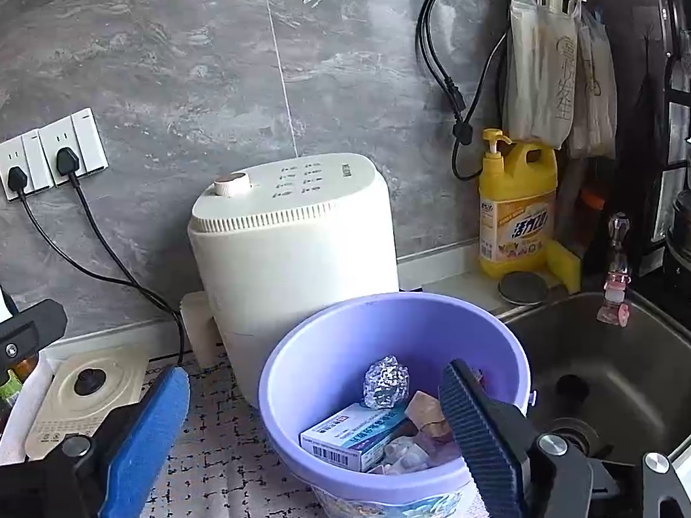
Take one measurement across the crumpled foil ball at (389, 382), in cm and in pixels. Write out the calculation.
True span: about 4.3 cm
Edge pixels: (363, 382), (409, 382)
Span in the image = 409 - 363 = 46 px
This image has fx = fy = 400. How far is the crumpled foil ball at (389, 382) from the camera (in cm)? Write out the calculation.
Distance = focal length * true span / span in the image = 400 * 4.3 / 46 = 37.4 cm
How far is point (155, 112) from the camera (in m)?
0.485
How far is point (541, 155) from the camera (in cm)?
55.5
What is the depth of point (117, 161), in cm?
49.9
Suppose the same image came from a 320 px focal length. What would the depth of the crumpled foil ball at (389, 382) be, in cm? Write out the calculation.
Distance = focal length * true span / span in the image = 320 * 4.3 / 46 = 29.9 cm
